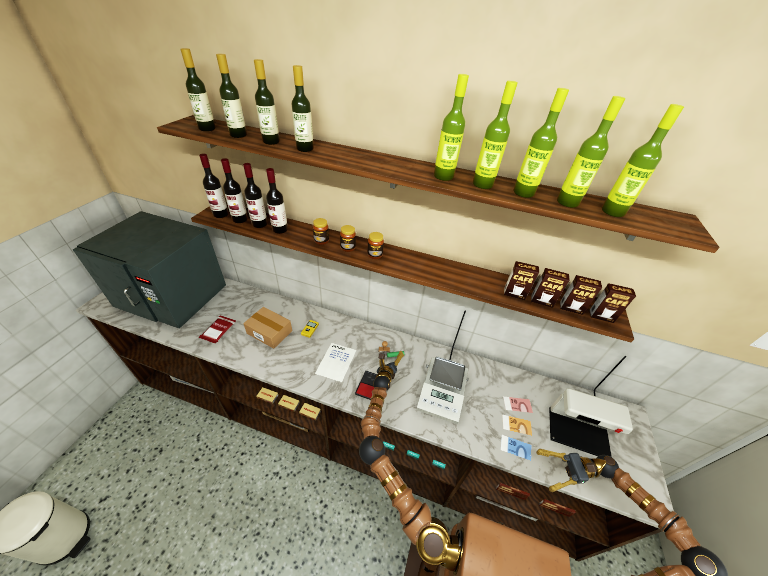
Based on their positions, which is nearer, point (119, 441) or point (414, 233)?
point (414, 233)

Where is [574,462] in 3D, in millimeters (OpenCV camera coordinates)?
(657, 602, 1133)

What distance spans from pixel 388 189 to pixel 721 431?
2.017m

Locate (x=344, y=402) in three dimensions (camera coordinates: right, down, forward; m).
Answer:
(-0.190, 0.551, 1.581)

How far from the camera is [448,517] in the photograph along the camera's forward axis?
6.662ft

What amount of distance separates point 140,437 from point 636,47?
3188 mm

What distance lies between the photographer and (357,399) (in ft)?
5.238

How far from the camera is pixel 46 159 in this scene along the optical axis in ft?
5.442

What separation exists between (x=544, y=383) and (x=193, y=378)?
2.105 m

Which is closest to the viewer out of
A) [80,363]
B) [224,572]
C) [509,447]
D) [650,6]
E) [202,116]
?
[650,6]

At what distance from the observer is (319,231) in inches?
58.03

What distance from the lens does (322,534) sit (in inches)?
75.80

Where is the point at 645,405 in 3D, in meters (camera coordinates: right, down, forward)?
(1.341, 0.603, 1.685)

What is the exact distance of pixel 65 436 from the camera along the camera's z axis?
2.129 meters

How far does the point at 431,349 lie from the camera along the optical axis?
1.849 m

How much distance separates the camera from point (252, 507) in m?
1.999

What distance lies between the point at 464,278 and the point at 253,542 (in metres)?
1.907

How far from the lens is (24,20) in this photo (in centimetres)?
145.1

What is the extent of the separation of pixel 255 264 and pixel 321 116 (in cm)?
103.5

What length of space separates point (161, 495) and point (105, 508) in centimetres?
29.6

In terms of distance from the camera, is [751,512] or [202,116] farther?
[751,512]

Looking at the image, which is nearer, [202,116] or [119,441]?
[202,116]

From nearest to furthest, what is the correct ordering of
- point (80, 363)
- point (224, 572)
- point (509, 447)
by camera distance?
point (509, 447) → point (224, 572) → point (80, 363)
